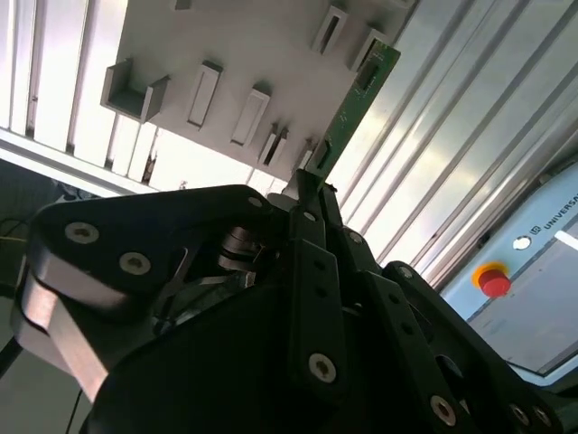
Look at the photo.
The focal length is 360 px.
Is the red button at pixel (492, 279) located more distant from the camera compared to the ram at pixel (360, 99)?
yes

pixel (35, 82) or pixel (439, 352) nearer to camera
pixel (439, 352)

How far from the camera would you say pixel (318, 185) is in centimetres? Leave out the unit.
15.6

Of pixel (414, 14) and pixel (287, 283), which sits deeper in the scene?
pixel (414, 14)

Please tell me the depth of pixel (349, 77) as seen from the camera. Measure in centimetres. Leave out the unit.
31.2

Determine whether pixel (283, 289) is located at a distance greater than 4 centimeters from the camera.
yes

